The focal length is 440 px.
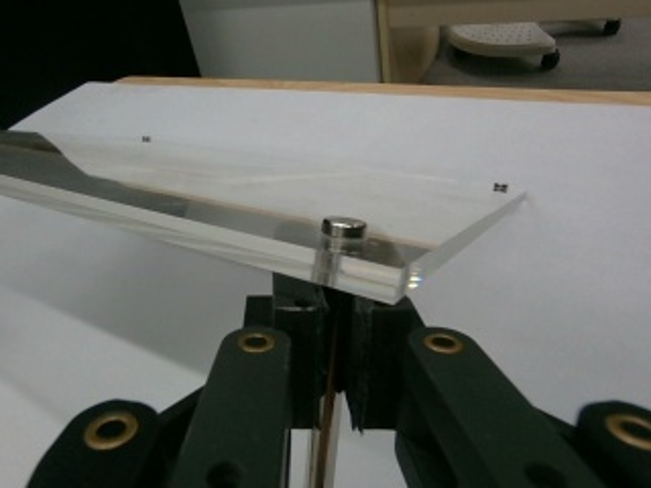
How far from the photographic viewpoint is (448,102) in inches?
14.65

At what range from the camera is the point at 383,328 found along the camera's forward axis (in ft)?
0.258

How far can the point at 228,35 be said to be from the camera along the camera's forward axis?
141.0 cm

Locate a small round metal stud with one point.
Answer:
(342,230)

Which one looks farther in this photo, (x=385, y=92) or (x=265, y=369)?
(x=385, y=92)

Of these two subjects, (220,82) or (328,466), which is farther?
(220,82)

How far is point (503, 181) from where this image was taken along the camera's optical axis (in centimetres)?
28.7

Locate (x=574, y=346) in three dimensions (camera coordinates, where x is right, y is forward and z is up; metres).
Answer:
(0.106, 0.199, -0.044)

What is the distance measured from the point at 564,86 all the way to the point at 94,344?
5.232 ft

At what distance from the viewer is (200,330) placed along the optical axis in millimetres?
233

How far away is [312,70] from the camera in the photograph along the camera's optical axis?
4.695 ft

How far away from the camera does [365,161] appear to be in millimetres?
327

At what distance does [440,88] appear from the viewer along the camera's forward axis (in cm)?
41.2

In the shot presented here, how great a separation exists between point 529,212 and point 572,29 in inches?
73.18

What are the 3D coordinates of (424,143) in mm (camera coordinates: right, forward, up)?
(72, 333, 74)

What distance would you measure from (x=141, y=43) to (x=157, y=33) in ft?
0.210

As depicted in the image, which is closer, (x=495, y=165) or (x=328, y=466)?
(x=328, y=466)

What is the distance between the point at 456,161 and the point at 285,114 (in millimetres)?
169
